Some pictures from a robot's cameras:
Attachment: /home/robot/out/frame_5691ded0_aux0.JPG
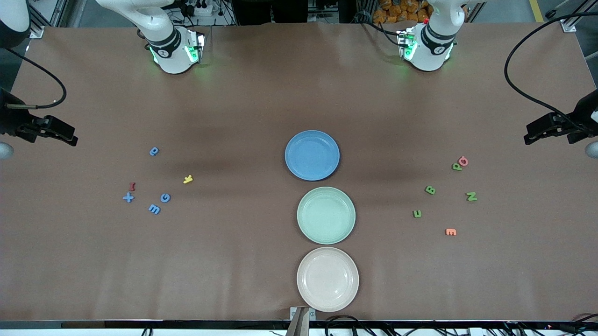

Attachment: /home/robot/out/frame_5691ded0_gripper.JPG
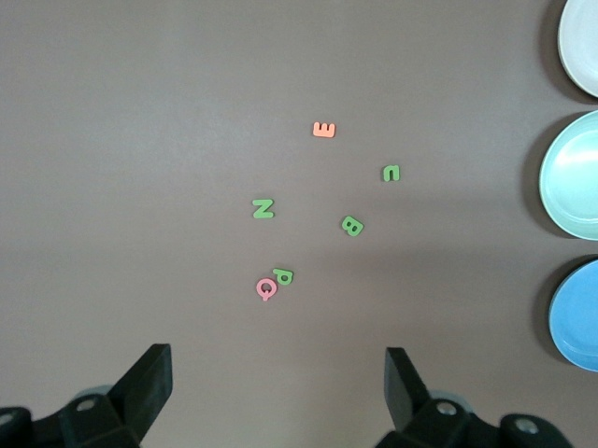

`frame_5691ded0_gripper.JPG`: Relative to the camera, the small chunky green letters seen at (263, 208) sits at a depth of 22.9 inches.
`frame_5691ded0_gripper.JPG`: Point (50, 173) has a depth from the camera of 22.8 inches.
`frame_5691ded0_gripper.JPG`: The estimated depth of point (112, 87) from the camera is 21.9 inches.
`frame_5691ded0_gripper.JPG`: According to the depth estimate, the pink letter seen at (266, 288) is 23.7 inches from the camera.
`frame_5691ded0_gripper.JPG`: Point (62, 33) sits 21.5 inches from the camera.
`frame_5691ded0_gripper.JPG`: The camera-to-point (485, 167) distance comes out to 22.2 inches.
